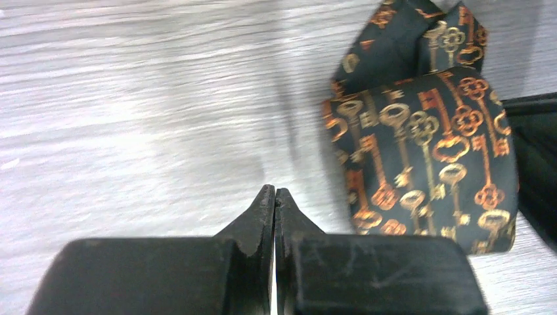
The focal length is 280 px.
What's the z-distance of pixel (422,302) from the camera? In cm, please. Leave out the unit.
2.9
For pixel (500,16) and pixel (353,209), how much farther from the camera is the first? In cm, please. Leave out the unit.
2.4
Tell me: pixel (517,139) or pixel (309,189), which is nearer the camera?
pixel (517,139)
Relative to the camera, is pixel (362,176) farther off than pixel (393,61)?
nope
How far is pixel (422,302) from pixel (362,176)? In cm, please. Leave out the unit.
9.1
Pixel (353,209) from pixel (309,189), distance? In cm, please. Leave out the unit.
5.2
